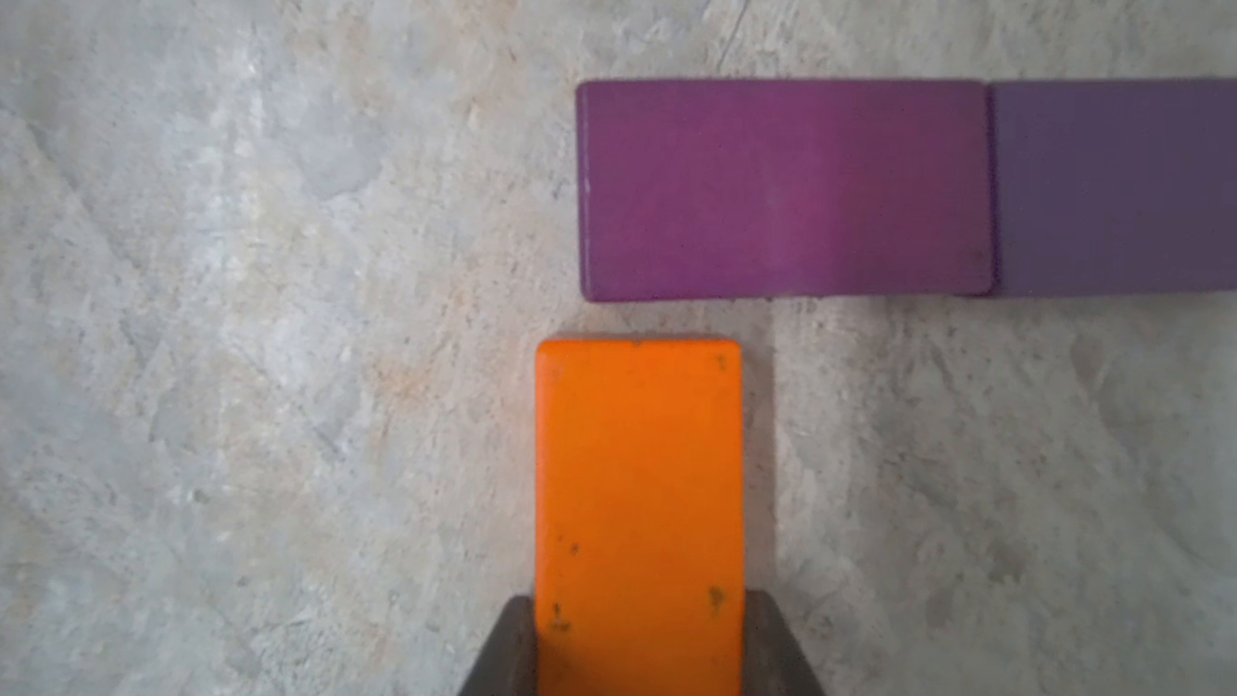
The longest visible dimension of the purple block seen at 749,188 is 2.4 inches.
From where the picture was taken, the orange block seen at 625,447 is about 3.4 inches away.
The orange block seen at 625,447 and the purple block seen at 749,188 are 1.5 inches apart.
